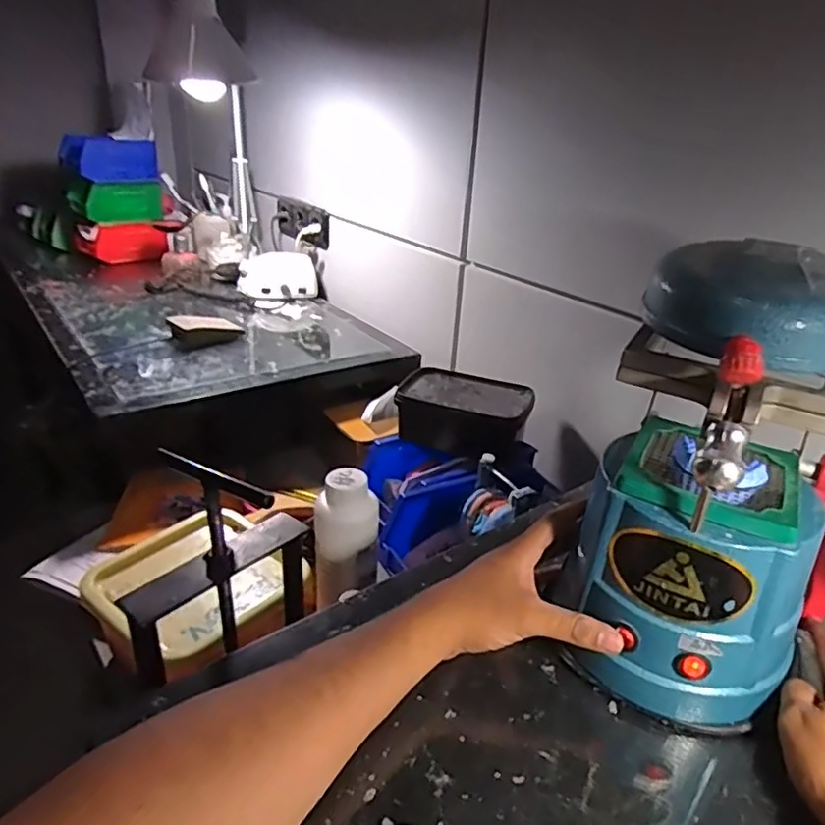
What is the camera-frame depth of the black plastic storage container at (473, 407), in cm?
91.4
